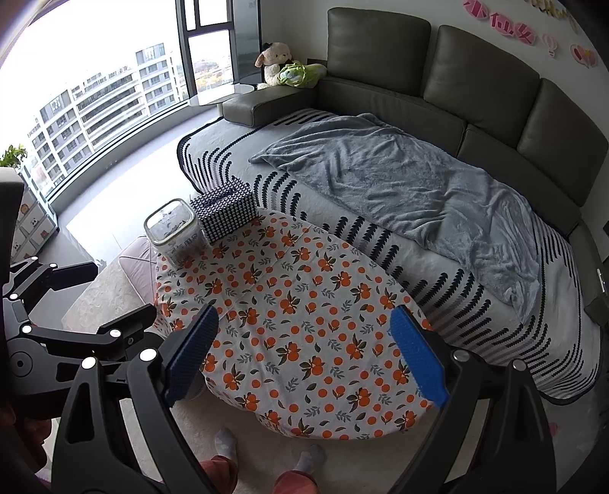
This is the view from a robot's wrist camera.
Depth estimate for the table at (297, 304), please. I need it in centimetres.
58.9 centimetres.
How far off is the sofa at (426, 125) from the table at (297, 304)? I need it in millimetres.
1119 millimetres.
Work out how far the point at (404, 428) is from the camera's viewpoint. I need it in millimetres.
384 millimetres.
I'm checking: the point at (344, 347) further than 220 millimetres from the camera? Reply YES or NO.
YES.
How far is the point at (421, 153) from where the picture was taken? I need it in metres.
0.972 metres.
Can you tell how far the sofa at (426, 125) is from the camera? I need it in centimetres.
101.2 centimetres.
